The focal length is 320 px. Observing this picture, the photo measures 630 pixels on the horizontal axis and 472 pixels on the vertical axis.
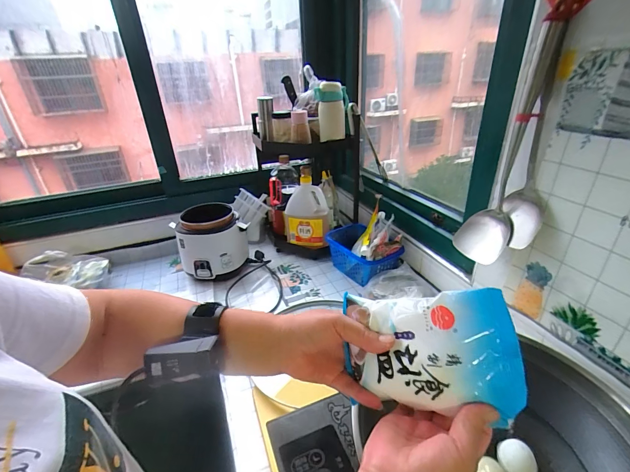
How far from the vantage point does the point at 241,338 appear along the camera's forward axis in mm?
319

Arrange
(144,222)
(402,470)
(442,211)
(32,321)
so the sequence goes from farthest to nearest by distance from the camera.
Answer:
(144,222) > (442,211) > (32,321) > (402,470)

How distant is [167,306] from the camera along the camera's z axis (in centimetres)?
33.3

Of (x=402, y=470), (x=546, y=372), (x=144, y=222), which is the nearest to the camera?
(x=402, y=470)

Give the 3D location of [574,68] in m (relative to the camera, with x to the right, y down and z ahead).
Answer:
(0.355, -0.229, 0.430)

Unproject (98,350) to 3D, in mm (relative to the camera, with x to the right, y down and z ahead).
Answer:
(-212, 112, 308)

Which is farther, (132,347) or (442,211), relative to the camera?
(442,211)

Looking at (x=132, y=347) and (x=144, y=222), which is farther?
(x=144, y=222)

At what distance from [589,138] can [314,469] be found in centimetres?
58.0

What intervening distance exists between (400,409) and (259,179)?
98.8 centimetres

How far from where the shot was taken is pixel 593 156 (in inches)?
17.32

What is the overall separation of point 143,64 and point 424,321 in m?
1.018

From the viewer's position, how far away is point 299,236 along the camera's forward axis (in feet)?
3.412

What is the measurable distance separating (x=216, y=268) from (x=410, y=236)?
0.565 m

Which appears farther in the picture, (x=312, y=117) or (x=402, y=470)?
(x=312, y=117)

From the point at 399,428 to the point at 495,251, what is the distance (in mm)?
389

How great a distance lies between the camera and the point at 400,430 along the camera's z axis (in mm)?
271

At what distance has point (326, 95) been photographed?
2.783ft

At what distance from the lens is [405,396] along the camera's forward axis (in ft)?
0.945

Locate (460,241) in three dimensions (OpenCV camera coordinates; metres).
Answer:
(0.281, 0.010, 0.611)

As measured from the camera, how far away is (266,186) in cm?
115.6

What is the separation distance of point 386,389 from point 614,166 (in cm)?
42.4

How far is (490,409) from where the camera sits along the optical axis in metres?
0.259
